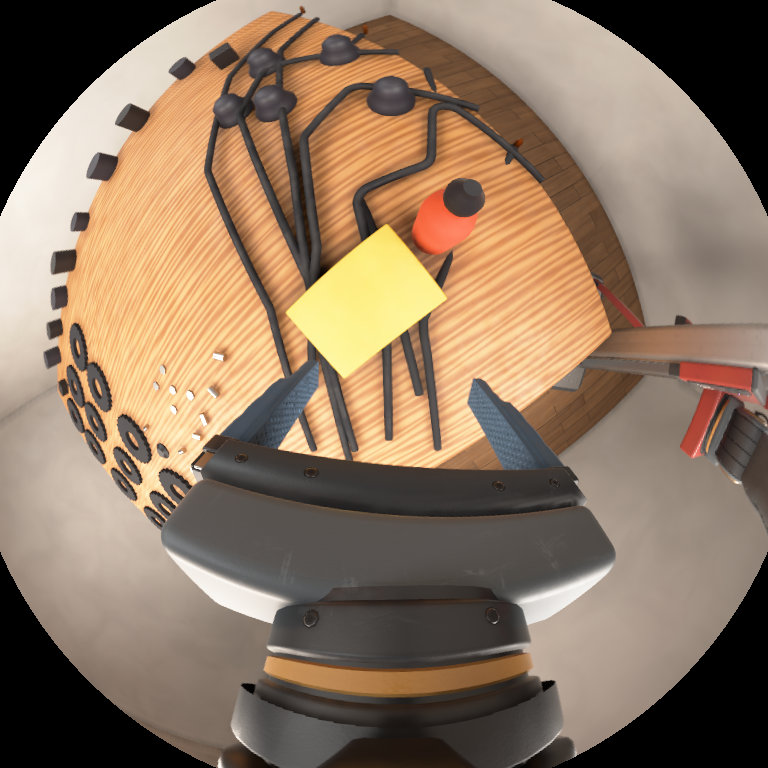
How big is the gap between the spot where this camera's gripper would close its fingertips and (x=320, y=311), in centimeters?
20.6

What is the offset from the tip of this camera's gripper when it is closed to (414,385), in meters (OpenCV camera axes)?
(0.042, 0.004, 0.218)

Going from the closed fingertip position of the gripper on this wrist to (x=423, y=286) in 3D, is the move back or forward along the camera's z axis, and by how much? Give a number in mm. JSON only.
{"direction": "forward", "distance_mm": 127}

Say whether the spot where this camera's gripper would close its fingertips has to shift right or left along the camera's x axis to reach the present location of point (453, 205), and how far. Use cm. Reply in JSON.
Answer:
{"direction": "right", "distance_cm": 4.9}

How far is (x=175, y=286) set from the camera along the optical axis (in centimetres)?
37.3

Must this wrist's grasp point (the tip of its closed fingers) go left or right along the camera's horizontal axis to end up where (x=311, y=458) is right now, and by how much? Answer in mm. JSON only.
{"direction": "left", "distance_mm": 33}

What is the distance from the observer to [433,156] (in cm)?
27.6

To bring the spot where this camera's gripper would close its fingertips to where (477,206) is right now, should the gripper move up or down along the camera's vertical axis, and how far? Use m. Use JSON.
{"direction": "up", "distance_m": 0.148}

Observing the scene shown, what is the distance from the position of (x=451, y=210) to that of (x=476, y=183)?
37 millimetres

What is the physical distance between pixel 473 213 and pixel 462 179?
0.03 metres

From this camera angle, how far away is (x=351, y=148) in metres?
0.29

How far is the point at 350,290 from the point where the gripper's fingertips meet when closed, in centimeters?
19.5

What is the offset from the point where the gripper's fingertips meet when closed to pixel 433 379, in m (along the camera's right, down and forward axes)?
(0.074, -0.006, 0.214)

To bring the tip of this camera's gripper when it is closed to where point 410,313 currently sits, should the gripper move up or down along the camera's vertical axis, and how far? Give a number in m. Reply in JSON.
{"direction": "up", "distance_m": 0.099}

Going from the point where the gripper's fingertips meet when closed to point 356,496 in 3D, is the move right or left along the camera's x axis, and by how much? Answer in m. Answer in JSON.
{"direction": "left", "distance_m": 0.017}

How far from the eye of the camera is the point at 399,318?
35.4 cm

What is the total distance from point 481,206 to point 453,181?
3.2 cm

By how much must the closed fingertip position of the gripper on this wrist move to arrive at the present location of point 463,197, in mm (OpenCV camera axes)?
(55, -149, -50)

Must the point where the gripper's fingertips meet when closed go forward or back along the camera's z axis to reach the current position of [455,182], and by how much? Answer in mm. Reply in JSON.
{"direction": "back", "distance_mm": 50}

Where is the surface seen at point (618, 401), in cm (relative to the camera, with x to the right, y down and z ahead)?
(166.1, 12.4, 124.0)
